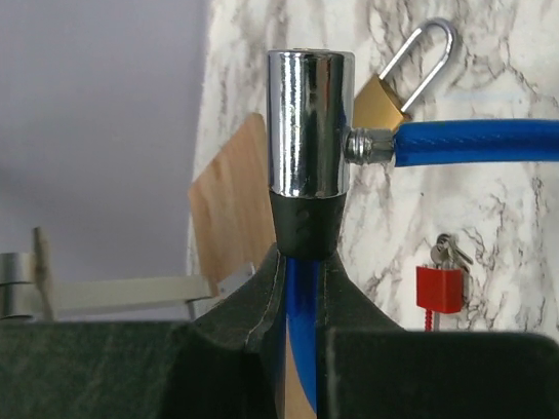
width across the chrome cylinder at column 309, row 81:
2.3 centimetres.
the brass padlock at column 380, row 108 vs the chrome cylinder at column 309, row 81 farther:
The brass padlock.
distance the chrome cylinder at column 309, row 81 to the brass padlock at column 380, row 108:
24.8 centimetres.
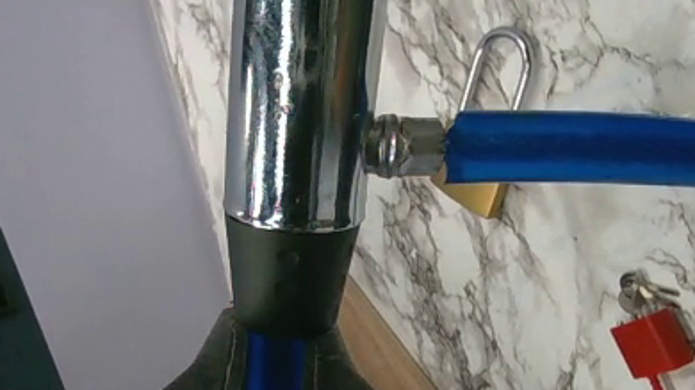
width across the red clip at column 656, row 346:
3.3 centimetres.
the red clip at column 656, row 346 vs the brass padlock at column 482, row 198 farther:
The brass padlock.
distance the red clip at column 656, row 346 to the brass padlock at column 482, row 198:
14.0 centimetres.
